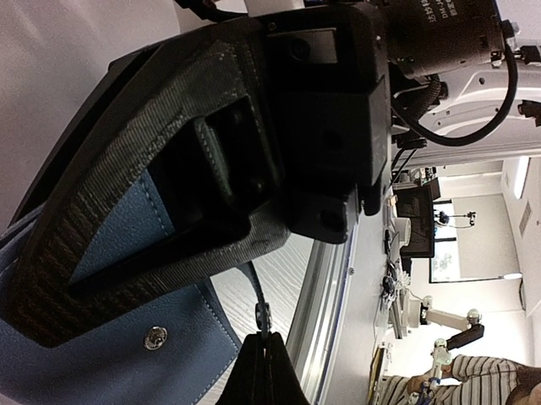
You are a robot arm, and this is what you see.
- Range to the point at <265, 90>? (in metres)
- The point at <265, 90> sits about 0.068 metres away.
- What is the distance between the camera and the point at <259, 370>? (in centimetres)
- Close to 6.9 centimetres.
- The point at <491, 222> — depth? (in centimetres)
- Close to 437.2 centimetres.
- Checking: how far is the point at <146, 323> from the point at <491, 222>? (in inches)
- About 245.1 inches, straight-line.
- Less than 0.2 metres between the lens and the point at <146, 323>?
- yes
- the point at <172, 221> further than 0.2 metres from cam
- no
